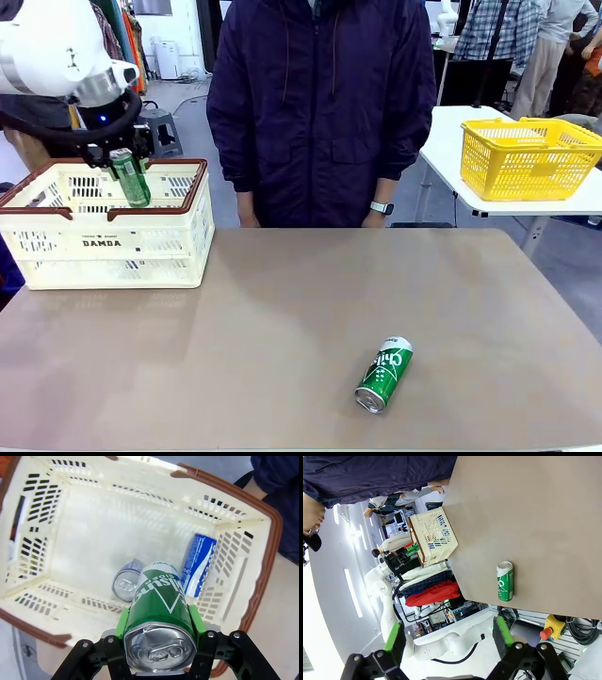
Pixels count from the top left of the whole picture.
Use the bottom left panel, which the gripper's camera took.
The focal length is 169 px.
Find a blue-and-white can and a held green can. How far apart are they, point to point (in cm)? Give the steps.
Blue-and-white can: at (198, 565), depth ≈ 33.3 cm
Held green can: at (158, 606), depth ≈ 11.9 cm
Difference in the image plane ≈ 9.9 cm
Depth difference = 33.3 − 11.9 = 21.4 cm
Distance = √(difference in the image plane² + depth difference²) = √(9.9² + 21.4²) = 23.6 cm
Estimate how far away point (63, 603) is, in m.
0.288
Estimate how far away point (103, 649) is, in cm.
9.8
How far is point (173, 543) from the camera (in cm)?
37.2
